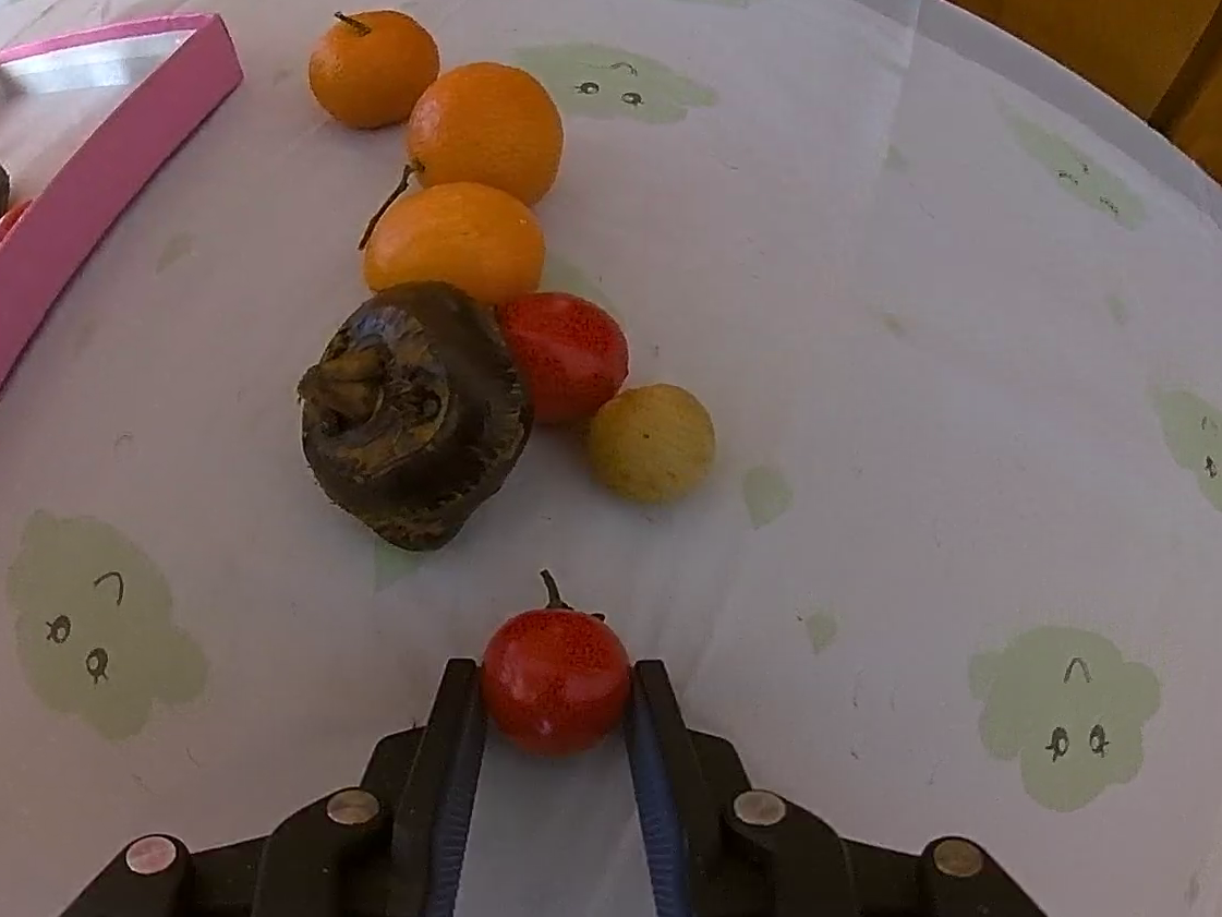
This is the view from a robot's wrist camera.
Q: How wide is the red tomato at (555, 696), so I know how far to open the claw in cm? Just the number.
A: 2.7
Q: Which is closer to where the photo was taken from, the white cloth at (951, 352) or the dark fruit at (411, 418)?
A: dark fruit
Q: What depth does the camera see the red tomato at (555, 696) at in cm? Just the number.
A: 10.7
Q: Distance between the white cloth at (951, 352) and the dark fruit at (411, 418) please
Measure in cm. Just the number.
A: 14.0
